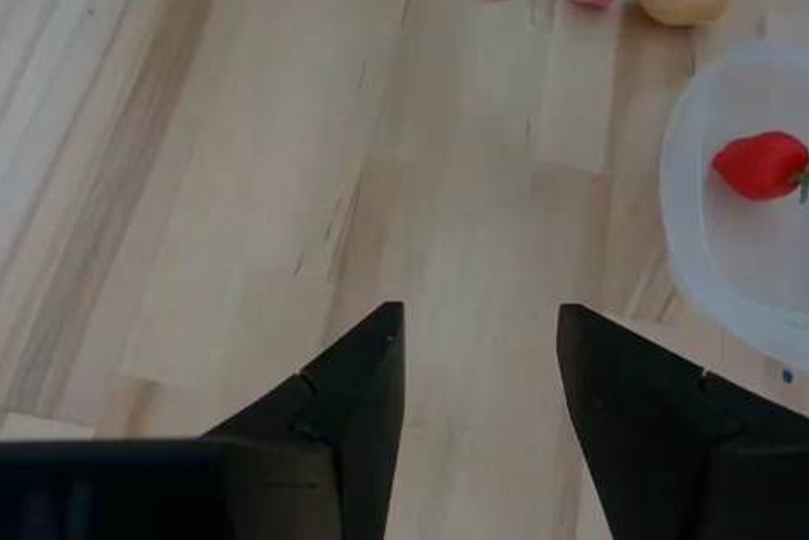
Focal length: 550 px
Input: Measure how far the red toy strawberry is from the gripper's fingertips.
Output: About 0.250 metres.
